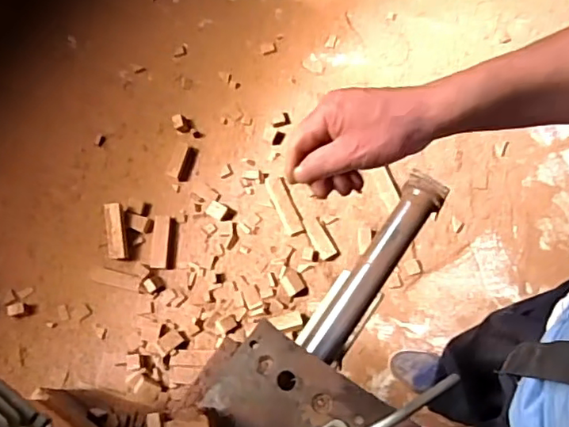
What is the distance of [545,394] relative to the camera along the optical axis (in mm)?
433

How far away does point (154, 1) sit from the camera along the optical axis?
161.8cm

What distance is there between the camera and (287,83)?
60.54 inches

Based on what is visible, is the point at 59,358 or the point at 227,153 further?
the point at 227,153

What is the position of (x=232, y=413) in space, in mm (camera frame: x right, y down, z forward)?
(-49, 187, 520)

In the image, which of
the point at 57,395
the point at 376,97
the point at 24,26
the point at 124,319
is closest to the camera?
the point at 376,97

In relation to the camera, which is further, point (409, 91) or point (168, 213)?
point (168, 213)

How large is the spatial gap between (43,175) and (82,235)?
202mm

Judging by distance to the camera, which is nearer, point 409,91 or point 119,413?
point 409,91

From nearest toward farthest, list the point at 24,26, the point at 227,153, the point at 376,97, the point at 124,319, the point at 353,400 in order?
the point at 376,97 → the point at 353,400 → the point at 124,319 → the point at 227,153 → the point at 24,26

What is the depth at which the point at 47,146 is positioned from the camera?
1491 mm

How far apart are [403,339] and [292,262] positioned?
0.318 m

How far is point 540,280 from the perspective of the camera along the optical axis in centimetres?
133.9

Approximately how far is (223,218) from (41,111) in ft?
1.851

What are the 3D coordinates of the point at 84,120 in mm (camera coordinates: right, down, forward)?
(-513, -236, 1498)

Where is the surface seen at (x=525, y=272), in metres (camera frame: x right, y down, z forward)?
(0.579, 0.142, 1.349)

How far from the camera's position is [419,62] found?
152.9cm

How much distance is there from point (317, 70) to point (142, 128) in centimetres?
48.4

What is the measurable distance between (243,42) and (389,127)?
4.023ft

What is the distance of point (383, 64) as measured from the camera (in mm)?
1541

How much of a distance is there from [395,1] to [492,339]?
45.68 inches

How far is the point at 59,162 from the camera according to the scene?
147.9 centimetres

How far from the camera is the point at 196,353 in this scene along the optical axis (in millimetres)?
1289
